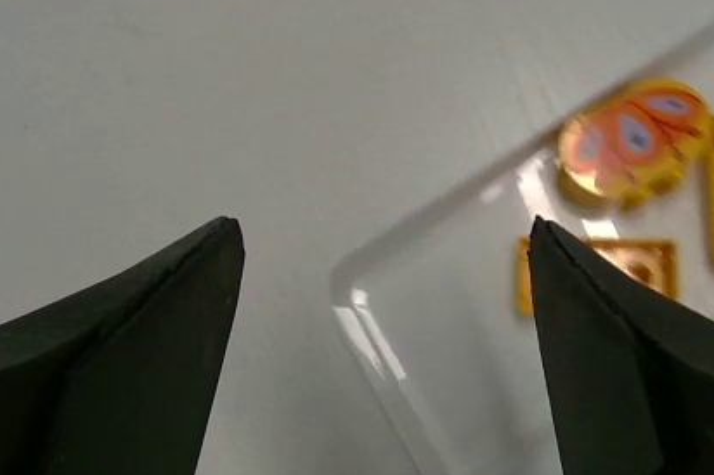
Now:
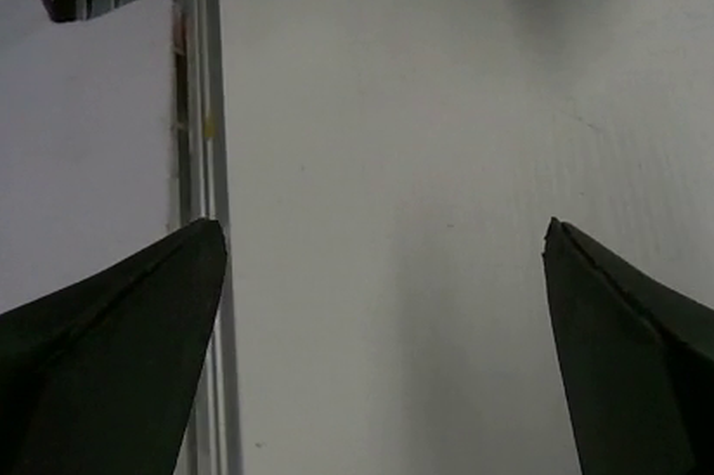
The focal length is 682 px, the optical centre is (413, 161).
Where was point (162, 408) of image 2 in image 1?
on the gripper
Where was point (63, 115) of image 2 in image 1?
out of view
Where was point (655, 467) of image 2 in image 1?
on the gripper
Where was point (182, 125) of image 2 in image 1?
out of view
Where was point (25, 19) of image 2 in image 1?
out of view
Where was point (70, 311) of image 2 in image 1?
on the gripper
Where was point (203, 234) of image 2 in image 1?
on the gripper
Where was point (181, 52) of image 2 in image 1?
out of view
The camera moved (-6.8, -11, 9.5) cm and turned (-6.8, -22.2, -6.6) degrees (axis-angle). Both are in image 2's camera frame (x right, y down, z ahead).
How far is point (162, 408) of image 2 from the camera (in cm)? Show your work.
In image 1: it moves with the camera, so can't triangulate
Estimated depth: about 11.4 cm
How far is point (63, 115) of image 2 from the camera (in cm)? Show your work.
In image 1: out of view, so can't triangulate
Estimated depth: about 46.8 cm
